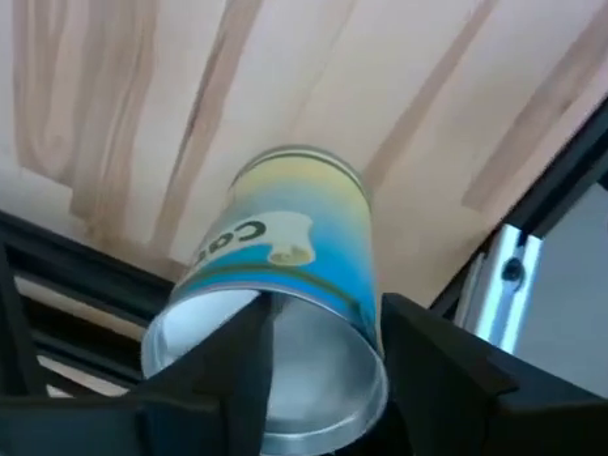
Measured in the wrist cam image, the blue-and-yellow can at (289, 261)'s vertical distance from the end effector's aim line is 1.0 centimeters up.
